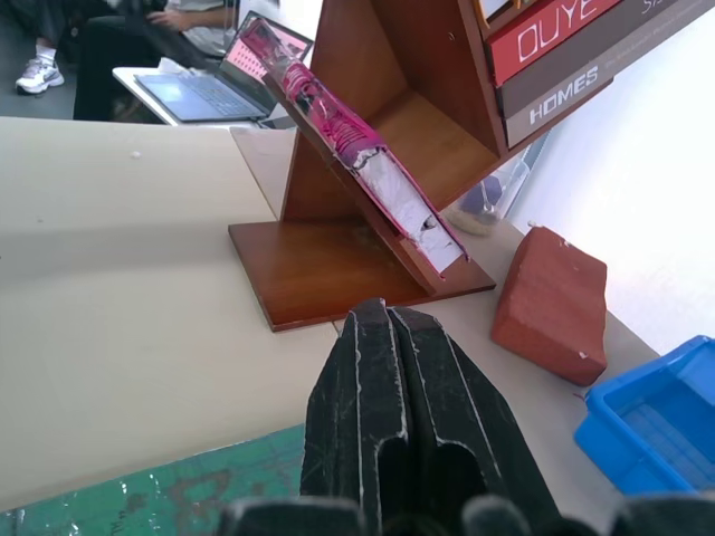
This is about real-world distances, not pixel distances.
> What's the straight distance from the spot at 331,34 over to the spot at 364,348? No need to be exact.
41 centimeters
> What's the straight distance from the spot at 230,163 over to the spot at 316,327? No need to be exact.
31 centimeters
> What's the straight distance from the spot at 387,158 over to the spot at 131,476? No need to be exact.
25 centimeters
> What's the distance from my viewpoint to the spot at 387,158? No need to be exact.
27 centimeters
